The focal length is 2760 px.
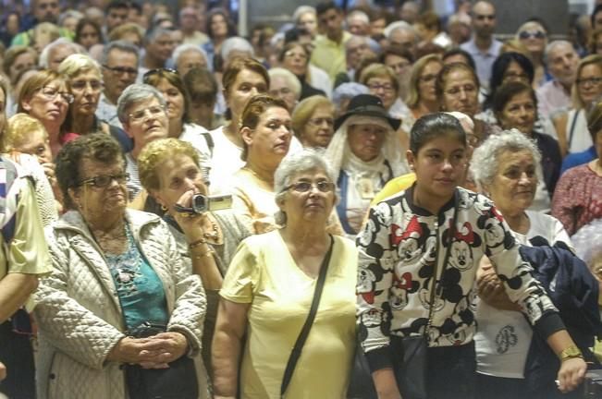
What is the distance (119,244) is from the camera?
442 inches

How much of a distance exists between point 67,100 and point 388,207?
13.5ft

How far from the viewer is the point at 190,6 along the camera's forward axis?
30.0 meters

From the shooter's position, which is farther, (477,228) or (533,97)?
(533,97)

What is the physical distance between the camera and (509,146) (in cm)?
1244

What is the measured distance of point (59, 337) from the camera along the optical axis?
35.6ft

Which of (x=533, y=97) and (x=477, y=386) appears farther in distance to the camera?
(x=533, y=97)

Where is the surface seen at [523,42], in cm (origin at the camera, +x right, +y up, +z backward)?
(195, 138, -2422)

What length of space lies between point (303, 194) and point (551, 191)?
5.18m

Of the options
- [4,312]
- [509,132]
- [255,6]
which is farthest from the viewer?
[255,6]

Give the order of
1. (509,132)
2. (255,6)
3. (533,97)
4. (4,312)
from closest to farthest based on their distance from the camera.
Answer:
(4,312) < (509,132) < (533,97) < (255,6)

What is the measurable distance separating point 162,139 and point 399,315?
8.69ft

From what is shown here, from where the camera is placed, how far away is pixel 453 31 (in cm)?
2712

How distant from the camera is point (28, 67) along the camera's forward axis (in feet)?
66.7

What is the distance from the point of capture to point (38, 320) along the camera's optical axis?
10.9 meters

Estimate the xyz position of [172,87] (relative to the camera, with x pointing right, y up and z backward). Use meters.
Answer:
(-0.73, 0.64, -15.70)

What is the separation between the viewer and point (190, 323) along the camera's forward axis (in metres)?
11.1

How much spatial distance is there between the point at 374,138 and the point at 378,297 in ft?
14.9

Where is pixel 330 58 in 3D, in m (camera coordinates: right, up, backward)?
(0.27, 1.27, -24.86)

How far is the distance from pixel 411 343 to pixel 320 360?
1.49 ft

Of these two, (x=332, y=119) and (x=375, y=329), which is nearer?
(x=375, y=329)

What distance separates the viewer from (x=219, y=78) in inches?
890

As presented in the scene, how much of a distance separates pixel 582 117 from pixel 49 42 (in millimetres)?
7375
